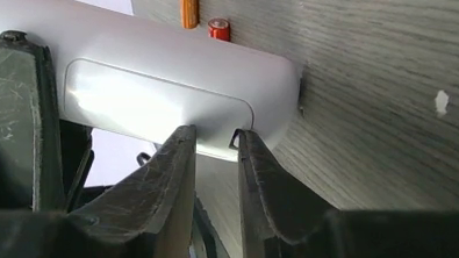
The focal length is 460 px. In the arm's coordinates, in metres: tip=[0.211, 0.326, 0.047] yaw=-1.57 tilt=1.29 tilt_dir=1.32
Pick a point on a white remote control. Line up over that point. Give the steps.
White remote control: at (141, 78)
Where the gripper would land: (215, 138)
Offset right in the image ≈ -0.010 m
Offset up in the image ≈ 0.021 m
Image right, in the arm's axes = (cos(yaw), sin(yaw)) = (cos(-1.57), sin(-1.57)) = (0.001, -1.000)
Image up, in the arm's axes = (-sin(yaw), cos(yaw)) = (1.000, 0.001)
Move = offset right × image right + offset up × image up = -0.010 × (0.001, -1.000) + 0.021 × (1.000, 0.001) = (0.021, 0.010) m
Goal = tip + move = (0.211, 0.326) + (0.021, 0.010) = (0.232, 0.336) m
Length of the move = √(0.021² + 0.010²) = 0.023 m
Lined up to begin with (within 0.02 m)? 0.023 ≥ 0.02, so no
